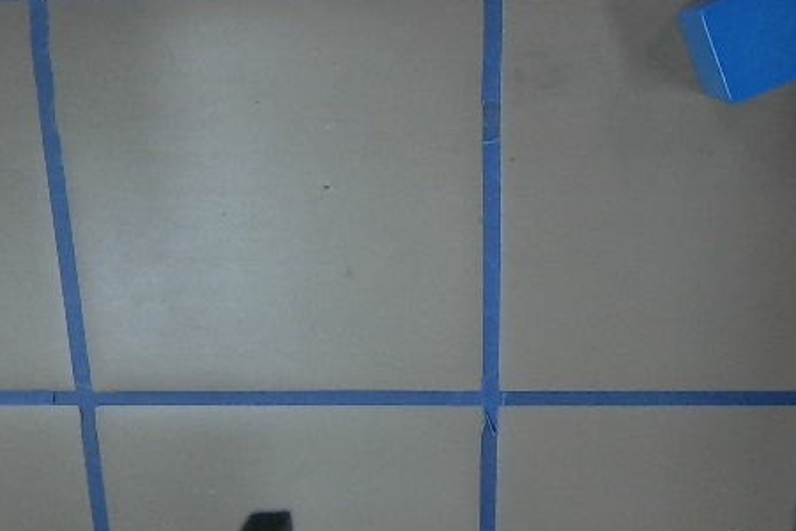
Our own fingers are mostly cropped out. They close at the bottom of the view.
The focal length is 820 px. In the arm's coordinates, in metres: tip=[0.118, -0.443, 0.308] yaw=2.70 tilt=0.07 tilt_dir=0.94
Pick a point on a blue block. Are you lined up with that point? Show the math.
Blue block: at (750, 38)
Where the gripper would land: (506, 232)
Offset right in the image ≈ 0.117 m
Offset up in the image ≈ 0.104 m
Image right, in the arm's axes = (cos(yaw), sin(yaw)) = (cos(2.70), sin(2.70)) = (-0.904, 0.427)
Image up, in the arm's axes = (-sin(yaw), cos(yaw)) = (-0.427, -0.904)
Move = offset right × image right + offset up × image up = 0.117 × (-0.904, 0.427) + 0.104 × (-0.427, -0.904) = (-0.150, -0.044) m
Target = tip + move = (0.118, -0.443) + (-0.150, -0.044) = (-0.032, -0.487) m
Length of the move = √((-0.150)² + (-0.044)²) = 0.156 m
Lined up (within 0.02 m)? 0.156 ≥ 0.02, so no
